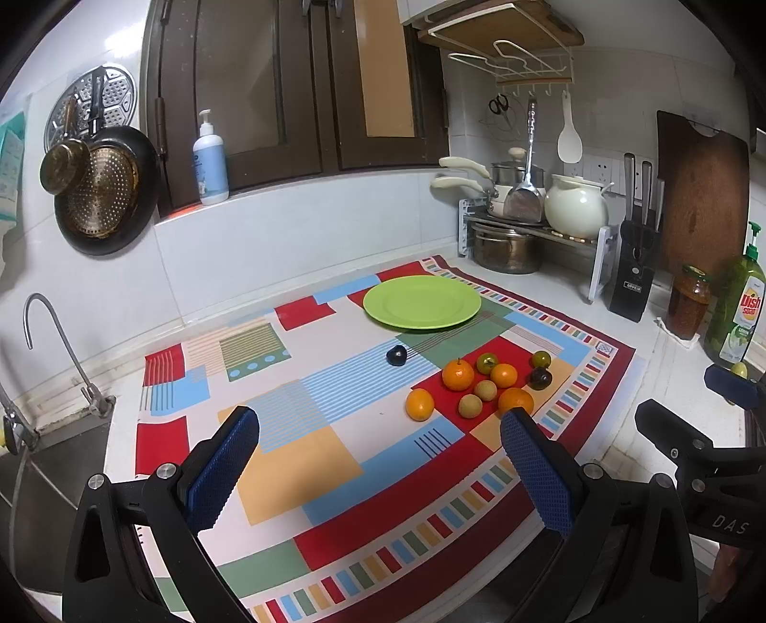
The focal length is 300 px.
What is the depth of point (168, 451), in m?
0.278
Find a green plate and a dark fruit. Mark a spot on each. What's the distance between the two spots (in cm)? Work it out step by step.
Green plate: pixel (419, 301), depth ≈ 56.7 cm
Dark fruit: pixel (397, 355), depth ≈ 40.2 cm
Offset in the image plane ≈ 10.2 cm
Depth offset = 56.7 - 40.2 = 16.5 cm
Total distance = sqrt(offset in the image plane^2 + depth offset^2) = sqrt(10.2^2 + 16.5^2) = 19.4 cm
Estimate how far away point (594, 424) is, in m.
0.269
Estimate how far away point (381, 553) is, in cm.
19.1
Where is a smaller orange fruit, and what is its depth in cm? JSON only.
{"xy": [514, 397], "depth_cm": 29.4}
